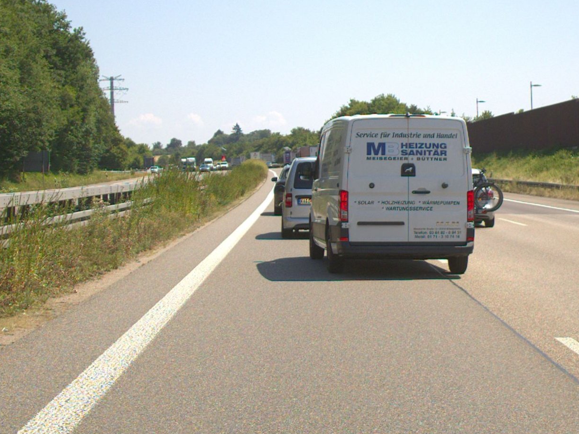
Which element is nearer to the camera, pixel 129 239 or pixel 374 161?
pixel 374 161

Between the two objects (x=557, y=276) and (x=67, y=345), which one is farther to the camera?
(x=557, y=276)

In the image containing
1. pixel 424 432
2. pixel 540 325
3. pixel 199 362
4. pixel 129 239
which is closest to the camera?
pixel 424 432

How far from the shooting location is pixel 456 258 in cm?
2144

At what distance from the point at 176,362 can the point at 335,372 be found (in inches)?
54.4

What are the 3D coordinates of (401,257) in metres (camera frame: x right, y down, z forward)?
(1.48, 0.53, 21.44)

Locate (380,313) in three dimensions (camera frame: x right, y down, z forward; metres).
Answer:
(0.96, 1.02, 17.20)

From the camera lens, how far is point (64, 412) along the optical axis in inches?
408

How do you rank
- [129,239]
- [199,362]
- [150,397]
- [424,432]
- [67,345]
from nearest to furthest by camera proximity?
[424,432] < [150,397] < [199,362] < [67,345] < [129,239]

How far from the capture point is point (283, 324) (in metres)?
16.1

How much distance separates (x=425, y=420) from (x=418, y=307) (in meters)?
8.34

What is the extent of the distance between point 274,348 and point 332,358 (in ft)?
3.06

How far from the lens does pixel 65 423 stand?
990 cm

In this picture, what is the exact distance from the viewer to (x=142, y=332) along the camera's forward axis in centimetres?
1524

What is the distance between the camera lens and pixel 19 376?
1210 cm

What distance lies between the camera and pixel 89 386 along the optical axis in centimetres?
1158

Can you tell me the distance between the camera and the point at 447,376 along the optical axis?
12.1m

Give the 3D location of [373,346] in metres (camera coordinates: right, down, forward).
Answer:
(0.73, 1.12, 14.18)

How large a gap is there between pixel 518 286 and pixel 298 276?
138 inches

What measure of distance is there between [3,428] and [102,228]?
54.5 ft

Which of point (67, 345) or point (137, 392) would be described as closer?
point (137, 392)

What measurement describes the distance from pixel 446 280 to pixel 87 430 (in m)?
13.3

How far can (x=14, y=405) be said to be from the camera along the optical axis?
419 inches
